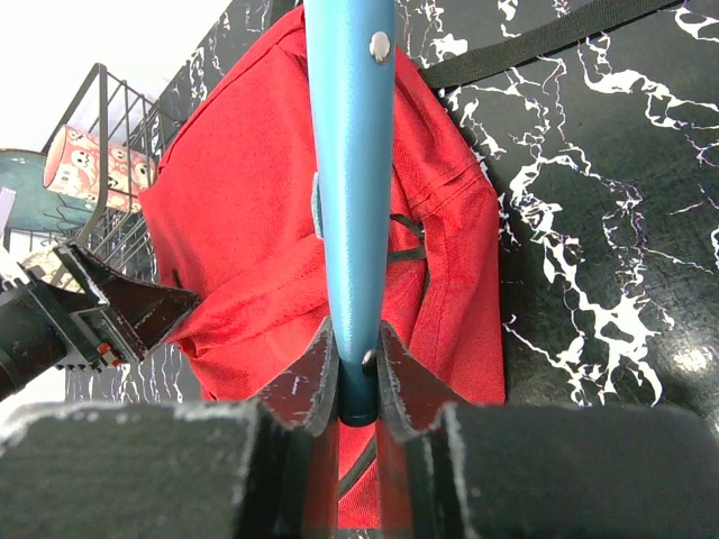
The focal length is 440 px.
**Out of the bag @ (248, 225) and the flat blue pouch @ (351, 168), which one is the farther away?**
The bag

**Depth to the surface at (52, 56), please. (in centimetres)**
Around 62.6 cm

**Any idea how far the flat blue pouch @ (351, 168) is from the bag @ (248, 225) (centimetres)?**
Around 26.0 cm

